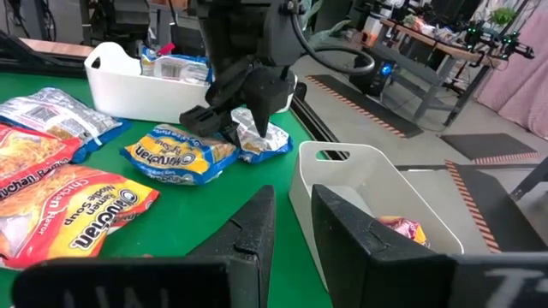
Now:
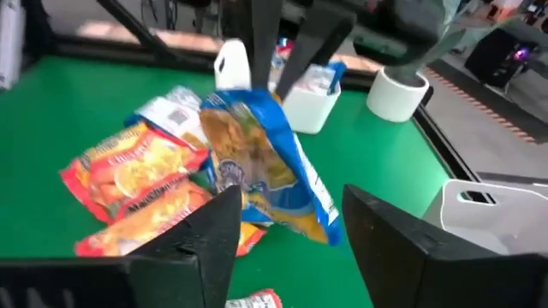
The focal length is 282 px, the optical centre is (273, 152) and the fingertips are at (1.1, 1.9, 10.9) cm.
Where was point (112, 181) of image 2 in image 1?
out of view
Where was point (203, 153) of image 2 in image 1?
[74, 144]
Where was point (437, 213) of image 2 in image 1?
[298, 172]
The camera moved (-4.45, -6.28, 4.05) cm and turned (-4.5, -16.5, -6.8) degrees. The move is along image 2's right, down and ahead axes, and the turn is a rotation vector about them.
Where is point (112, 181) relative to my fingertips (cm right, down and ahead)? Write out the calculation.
Same point in image 1: out of view, so can't triangulate
Estimated depth ≈ 28.8 cm
Right of the camera ≈ -16.6 cm
Down from the camera ≈ 3.0 cm
Offset = (right, down, depth) - fingertips = (-16.6, 3.0, 28.8) - (1.1, 1.9, 10.9) = (-17.7, 1.1, 17.9) cm
Would closing now pinch that exact spot? no
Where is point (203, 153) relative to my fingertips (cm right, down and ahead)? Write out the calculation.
Same point in image 1: (74, 144)
Lens distortion: small
Corrected for the turn = (74, 144) rotated by (4.5, 16.5, 6.8) degrees = (180, 108)
Shift in y = 108 - 153 = -45 px
Pixels from centre = 108 - 152 = -44 px
Depth = (focal length × move down - pixels from centre × move ahead) / shift = (282 × (-6.28) - (-44) × 4.05) / (-45) = (-1770.96 - (-178.2)) / (-45) = -1592.76 / (-45) = 35.4 cm
Right of the camera = (x - centre x) × depth / focal length = (203 - 273) × 35.4 / 282 = -8.8 cm
Down from the camera = (y - centre y) × depth / focal length = (153 - 152) × 35.4 / 282 = 0.1 cm
Offset = (right, down, depth) - fingertips = (-8.8, 0.1, 35.4) - (1.1, 1.9, 10.9) = (-9.9, -1.8, 24.5) cm
Would closing now pinch that exact spot? no
